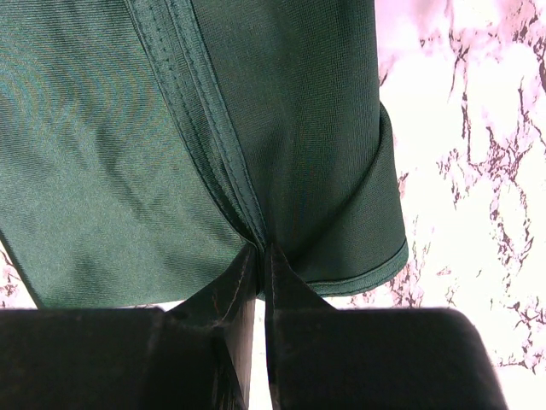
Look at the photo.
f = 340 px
Operator: Drag the cloth at (x=177, y=132) horizontally toward the nearest side edge of the frame. Which of its sides is at the front, left or right?
Robot: Left.
Operator: Which half of a non-mirrored copy of this photo contains the part of the cloth at (x=177, y=132), left or right?
Robot: Left.
